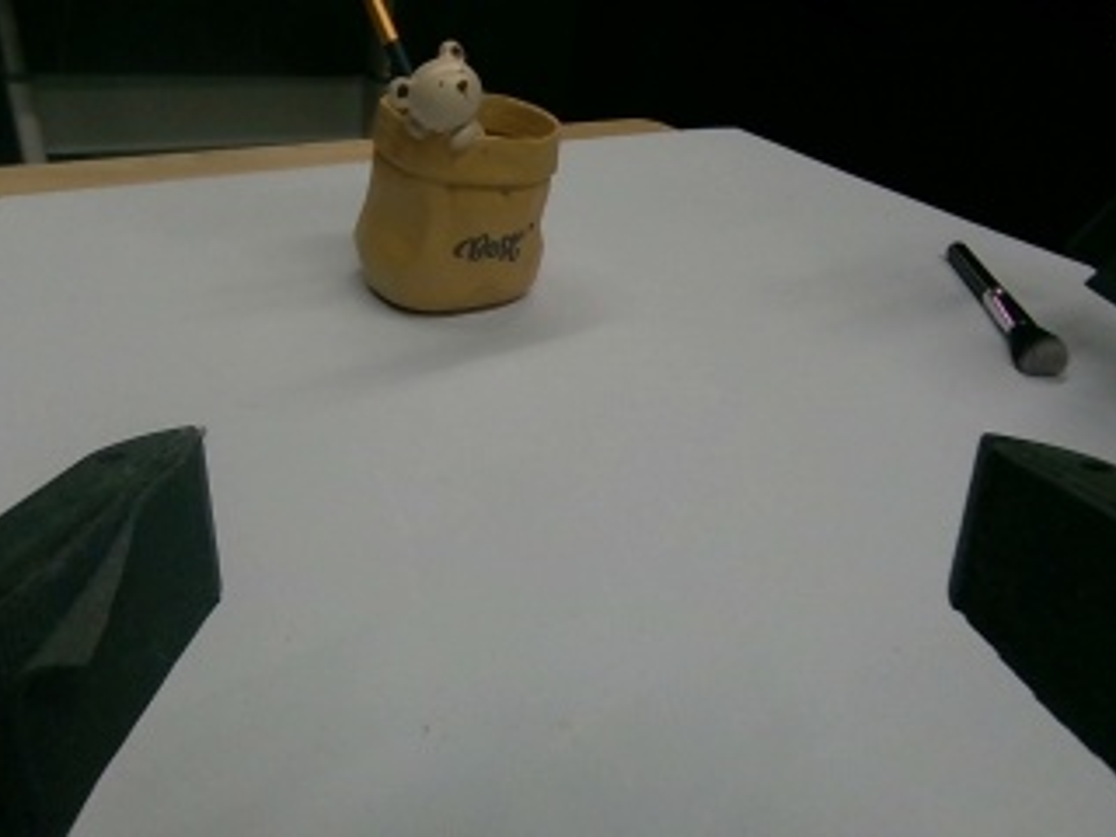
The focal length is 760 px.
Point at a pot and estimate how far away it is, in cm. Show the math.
Location: (455, 217)
Edge pixels: (366, 189), (542, 218)
Apparent size = sqrt((542 - 366)^2 + (218 - 189)^2) = 178 px
True size ≈ 7.5 cm
Depth = focal length * true size / apparent size = 760 * 7.5 / 178 = 32.0 cm
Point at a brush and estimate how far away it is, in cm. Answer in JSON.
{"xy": [999, 312], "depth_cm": 40.9}
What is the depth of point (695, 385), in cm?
31.7
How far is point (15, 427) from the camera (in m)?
0.234
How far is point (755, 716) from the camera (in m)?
0.190
